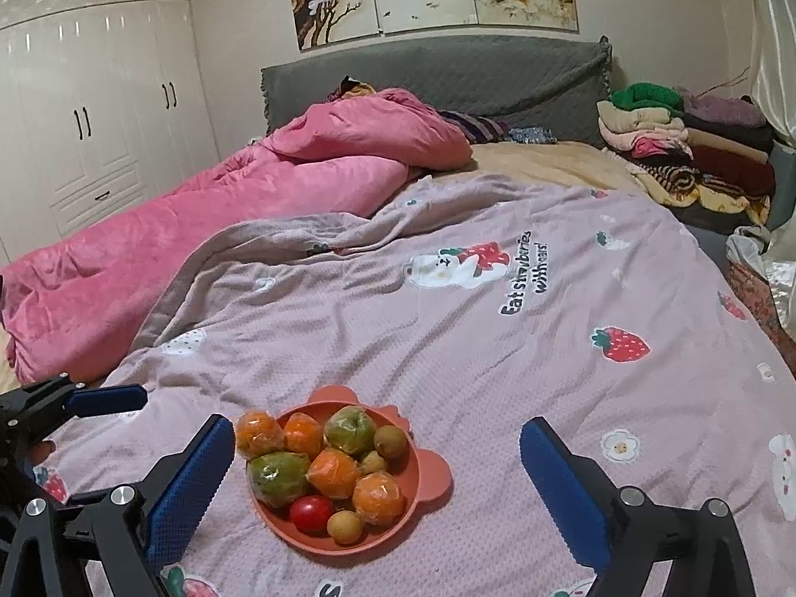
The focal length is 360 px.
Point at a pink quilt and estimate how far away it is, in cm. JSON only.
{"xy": [78, 299], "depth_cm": 40.5}
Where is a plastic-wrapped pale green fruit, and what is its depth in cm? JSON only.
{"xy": [350, 427], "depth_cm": 27.0}
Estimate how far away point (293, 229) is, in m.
0.55
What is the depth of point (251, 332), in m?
0.42
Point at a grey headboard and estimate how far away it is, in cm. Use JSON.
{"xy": [524, 81], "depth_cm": 146.5}
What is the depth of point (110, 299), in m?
0.42
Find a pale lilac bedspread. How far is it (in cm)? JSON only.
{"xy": [463, 307], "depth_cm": 42.1}
